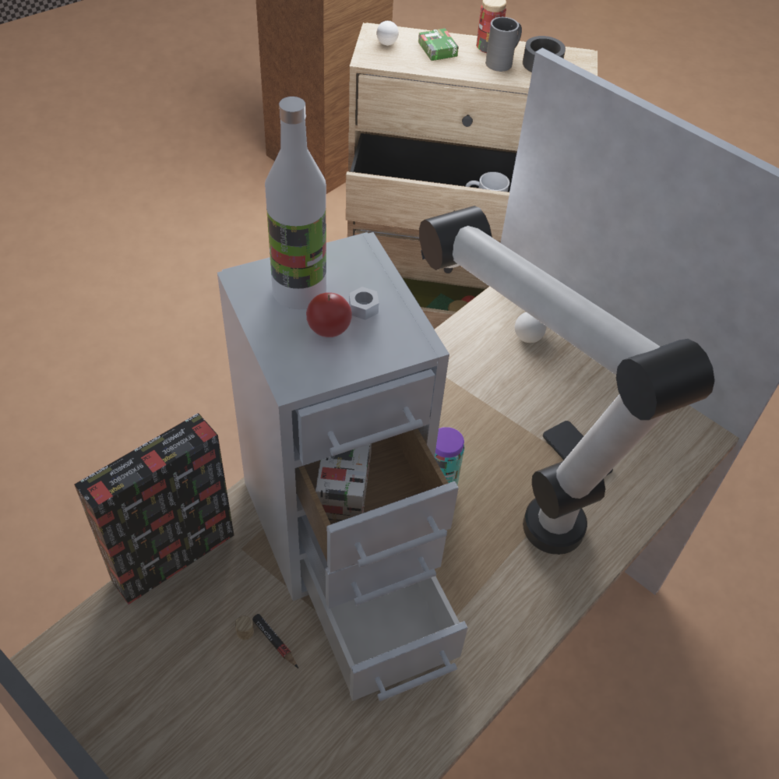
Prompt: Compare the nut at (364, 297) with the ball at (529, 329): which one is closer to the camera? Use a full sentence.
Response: When the nut at (364, 297) and the ball at (529, 329) are compared by distance to the camera, the closer is the nut.

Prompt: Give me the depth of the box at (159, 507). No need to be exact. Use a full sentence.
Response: The box at (159, 507) appears at a camera distance of 1.5 m.

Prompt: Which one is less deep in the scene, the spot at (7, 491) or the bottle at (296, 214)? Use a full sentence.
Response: Looking at the spot at (7, 491) and the bottle at (296, 214), what sits nearer the lens is the bottle at (296, 214).

